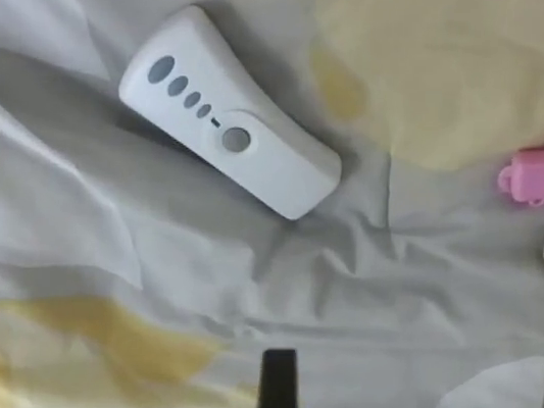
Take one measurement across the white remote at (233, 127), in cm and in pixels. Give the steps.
Actual size ≈ 12.9 cm
Endpoints: (147, 41), (313, 207)
Size in the image = √((313 - 147)² + (207 - 41)²) = 235 px
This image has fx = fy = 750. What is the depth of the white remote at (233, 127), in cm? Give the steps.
Distance from the camera = focal length × actual size / size in the image = 750 × 12.9 / 235 = 41.2 cm
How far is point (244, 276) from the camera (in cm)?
45.0
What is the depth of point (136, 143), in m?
0.414
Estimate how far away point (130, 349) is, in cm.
49.1
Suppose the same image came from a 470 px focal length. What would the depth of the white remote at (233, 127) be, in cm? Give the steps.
Distance from the camera = focal length × actual size / size in the image = 470 × 12.9 / 235 = 25.8 cm
